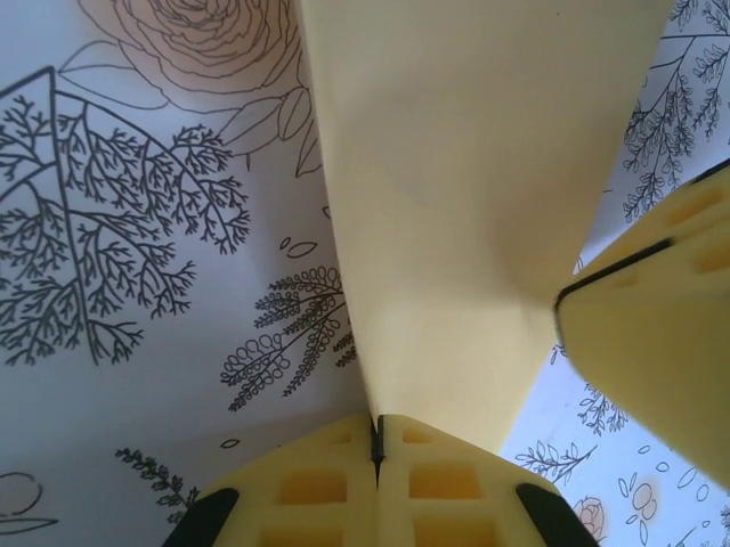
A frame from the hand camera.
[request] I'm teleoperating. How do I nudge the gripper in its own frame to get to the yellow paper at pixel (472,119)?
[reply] 0.8 inches to the right, 2.3 inches up, 1.4 inches forward
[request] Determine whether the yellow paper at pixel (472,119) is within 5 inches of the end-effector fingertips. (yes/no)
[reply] yes
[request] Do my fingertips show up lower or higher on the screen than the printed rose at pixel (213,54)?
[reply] lower
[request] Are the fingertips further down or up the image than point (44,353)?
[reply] down
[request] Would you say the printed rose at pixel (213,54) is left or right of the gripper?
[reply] left
